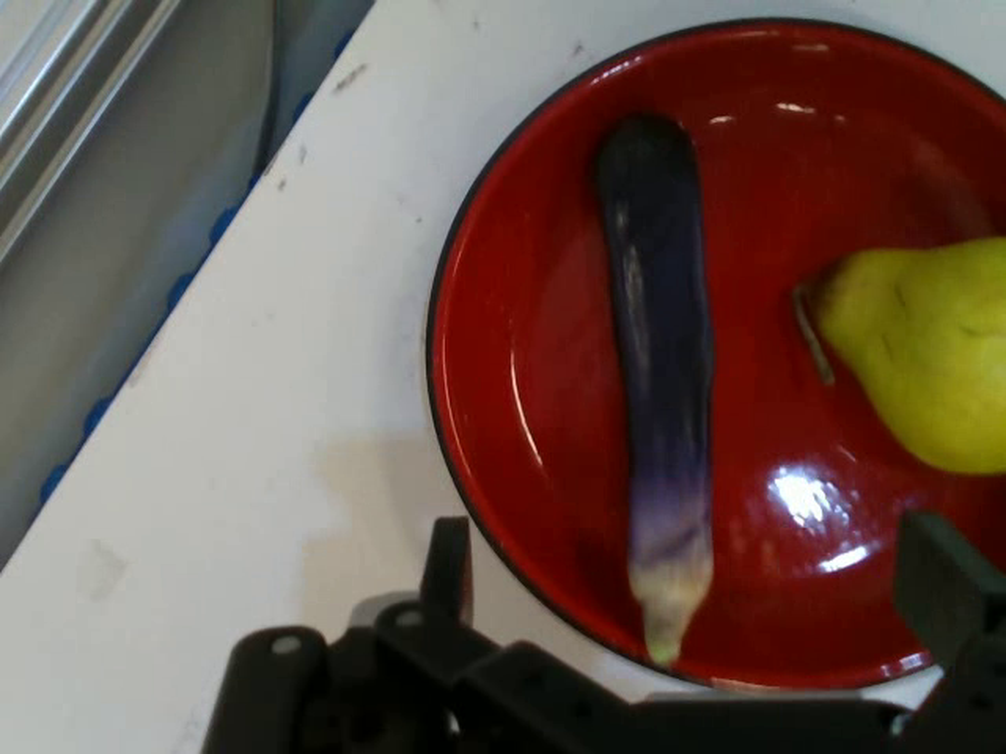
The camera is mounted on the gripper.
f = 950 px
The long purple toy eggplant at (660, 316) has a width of 0.031 meters.
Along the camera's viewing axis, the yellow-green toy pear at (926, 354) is 0.308 meters out.
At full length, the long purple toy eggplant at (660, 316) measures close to 0.192 meters.
